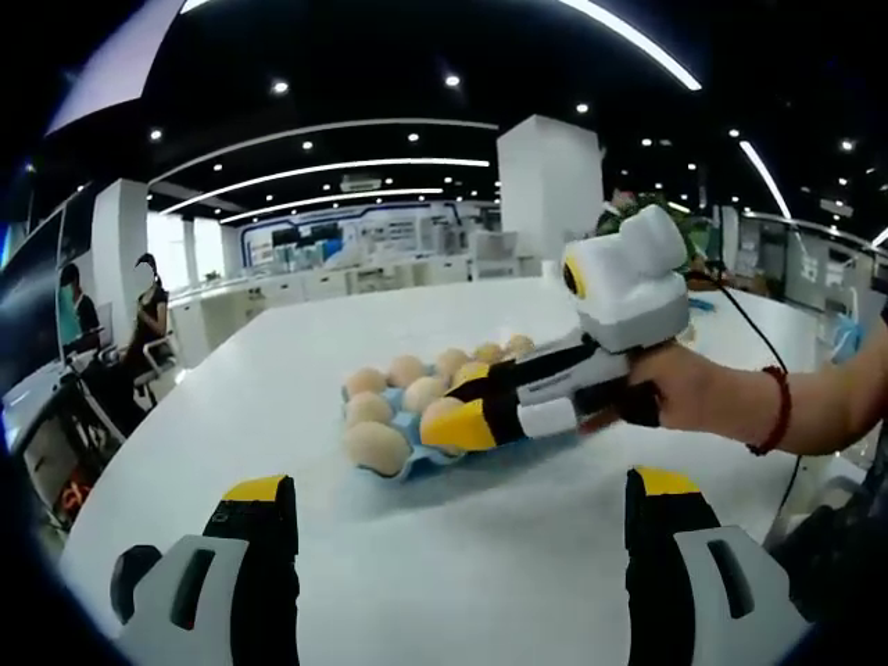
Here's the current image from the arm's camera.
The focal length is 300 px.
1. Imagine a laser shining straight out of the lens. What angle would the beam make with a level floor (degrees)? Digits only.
17
